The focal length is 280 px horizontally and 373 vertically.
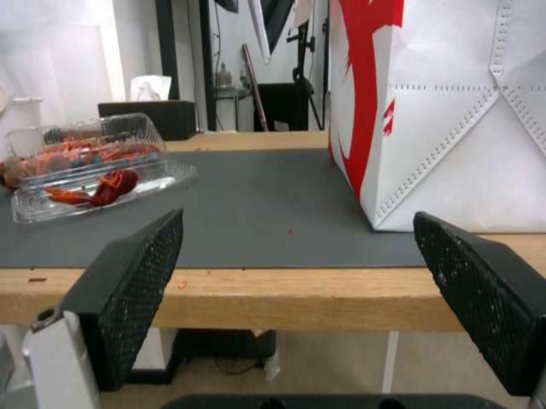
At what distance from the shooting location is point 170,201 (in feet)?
1.115

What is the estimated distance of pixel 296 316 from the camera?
0.192m

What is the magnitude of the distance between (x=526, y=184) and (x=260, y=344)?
1.080m

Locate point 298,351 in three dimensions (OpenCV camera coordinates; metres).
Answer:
(0.109, 0.487, 1.231)

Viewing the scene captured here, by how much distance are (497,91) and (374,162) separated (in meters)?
0.103

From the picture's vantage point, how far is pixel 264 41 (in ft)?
4.065

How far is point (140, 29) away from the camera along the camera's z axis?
2.951ft

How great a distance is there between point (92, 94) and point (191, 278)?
2.656 ft

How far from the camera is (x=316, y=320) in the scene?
0.629ft

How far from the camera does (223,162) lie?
50.9 centimetres

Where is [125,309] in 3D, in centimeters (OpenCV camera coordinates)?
(-4.2, 2.2, 7.8)

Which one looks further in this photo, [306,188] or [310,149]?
[310,149]

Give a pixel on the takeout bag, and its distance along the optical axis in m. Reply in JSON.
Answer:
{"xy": [455, 114], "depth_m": 0.226}

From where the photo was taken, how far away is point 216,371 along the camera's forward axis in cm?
115.5

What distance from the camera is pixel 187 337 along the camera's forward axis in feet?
4.028

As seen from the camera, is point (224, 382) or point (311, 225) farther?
point (224, 382)

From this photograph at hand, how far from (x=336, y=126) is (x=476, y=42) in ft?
0.538

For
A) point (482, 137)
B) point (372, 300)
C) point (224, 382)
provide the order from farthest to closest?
point (224, 382) > point (482, 137) > point (372, 300)
